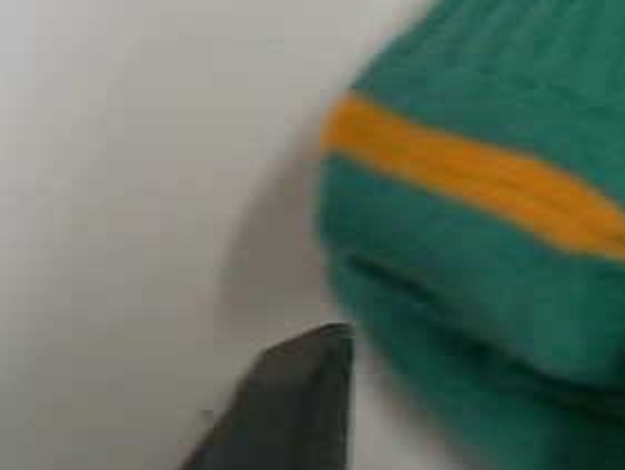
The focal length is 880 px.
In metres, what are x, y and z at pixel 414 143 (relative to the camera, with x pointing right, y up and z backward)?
(0.011, 0.010, -0.092)

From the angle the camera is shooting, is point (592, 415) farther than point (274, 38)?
No

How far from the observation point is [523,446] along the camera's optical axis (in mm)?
96

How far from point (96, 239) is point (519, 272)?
0.057m

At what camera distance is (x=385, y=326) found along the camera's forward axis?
3.85 inches

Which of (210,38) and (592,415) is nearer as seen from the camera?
(592,415)

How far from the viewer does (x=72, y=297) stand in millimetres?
116

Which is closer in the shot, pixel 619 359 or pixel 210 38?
pixel 619 359

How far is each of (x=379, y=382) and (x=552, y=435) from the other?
2.0 cm

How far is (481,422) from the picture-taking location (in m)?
0.097

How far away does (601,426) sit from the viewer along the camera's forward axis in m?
0.094

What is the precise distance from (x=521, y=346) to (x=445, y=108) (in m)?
0.027

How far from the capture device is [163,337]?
4.47 inches

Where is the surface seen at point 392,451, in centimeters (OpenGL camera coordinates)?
(1.0, -2.6, -10.7)

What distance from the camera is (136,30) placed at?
5.00 inches

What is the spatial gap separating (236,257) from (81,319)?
0.021m

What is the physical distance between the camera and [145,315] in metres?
0.115

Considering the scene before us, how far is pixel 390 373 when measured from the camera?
10.0 cm

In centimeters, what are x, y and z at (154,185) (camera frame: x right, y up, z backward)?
(-2.0, 0.6, -11.9)

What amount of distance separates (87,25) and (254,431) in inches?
2.96
